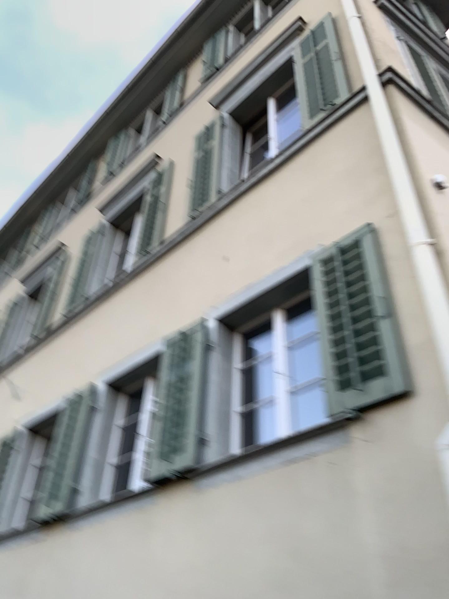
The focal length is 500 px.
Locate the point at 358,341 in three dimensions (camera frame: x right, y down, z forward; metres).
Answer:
(0.73, 0.26, 2.72)

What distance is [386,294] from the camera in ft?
9.14

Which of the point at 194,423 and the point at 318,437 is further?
the point at 194,423

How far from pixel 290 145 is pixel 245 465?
9.42 ft

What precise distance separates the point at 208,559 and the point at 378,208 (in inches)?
92.8

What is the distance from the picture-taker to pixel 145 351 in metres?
4.64

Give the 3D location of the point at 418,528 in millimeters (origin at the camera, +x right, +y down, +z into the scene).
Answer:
(811, 978, 2076)

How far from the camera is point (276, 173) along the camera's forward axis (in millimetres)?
4504

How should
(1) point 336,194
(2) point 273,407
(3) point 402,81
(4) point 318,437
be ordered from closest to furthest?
(4) point 318,437, (2) point 273,407, (1) point 336,194, (3) point 402,81

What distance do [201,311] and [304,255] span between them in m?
1.11

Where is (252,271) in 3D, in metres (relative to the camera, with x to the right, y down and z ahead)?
(0.23, -0.18, 4.00)

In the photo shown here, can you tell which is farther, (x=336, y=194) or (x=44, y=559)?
(x=44, y=559)

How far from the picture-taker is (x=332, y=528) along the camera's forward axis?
2365 millimetres

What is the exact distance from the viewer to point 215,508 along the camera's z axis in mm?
3023

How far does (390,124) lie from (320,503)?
2.54m

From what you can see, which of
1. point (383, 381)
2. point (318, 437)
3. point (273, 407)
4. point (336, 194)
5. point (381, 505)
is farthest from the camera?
point (336, 194)

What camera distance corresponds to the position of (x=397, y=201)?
2957 millimetres

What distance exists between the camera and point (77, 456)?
450 cm

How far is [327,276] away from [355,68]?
6.35ft

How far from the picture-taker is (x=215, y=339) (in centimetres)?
383

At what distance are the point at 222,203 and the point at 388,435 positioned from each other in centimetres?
304

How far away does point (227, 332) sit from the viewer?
13.0 ft

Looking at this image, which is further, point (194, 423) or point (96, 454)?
point (96, 454)
